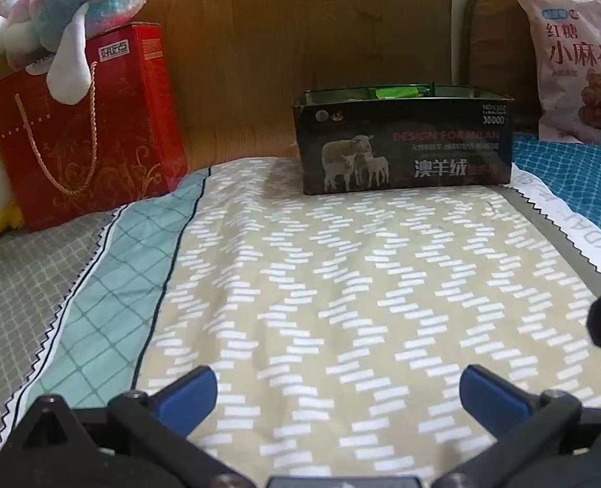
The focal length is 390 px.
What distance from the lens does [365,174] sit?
0.341 meters

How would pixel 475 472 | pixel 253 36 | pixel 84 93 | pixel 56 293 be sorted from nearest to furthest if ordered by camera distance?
1. pixel 475 472
2. pixel 56 293
3. pixel 84 93
4. pixel 253 36

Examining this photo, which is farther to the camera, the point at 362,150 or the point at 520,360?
the point at 362,150

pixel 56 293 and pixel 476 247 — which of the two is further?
pixel 56 293

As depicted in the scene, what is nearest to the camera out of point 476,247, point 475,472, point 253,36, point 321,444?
point 475,472

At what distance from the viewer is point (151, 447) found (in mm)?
67

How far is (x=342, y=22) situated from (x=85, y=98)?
1.018 ft

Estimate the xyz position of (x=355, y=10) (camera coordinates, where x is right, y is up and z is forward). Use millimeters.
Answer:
(59, 290, 406)

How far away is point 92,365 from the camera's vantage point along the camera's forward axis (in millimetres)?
197

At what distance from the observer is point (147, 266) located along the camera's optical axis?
0.277 metres

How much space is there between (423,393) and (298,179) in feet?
0.941

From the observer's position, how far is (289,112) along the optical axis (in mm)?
482

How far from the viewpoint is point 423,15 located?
0.407 metres

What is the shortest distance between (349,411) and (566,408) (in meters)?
0.102

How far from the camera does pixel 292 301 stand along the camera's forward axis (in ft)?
0.731

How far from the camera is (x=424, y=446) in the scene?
0.134 meters

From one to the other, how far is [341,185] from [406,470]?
0.862ft

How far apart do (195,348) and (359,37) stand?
411 mm

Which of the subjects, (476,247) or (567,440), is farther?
(476,247)

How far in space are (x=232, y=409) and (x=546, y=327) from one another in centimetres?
16.7

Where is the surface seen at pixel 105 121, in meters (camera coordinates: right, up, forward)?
(-0.209, 0.132, 0.357)

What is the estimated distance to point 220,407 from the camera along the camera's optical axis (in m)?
0.164

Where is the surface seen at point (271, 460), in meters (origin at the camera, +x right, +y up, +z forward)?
(-0.014, -0.087, 0.138)
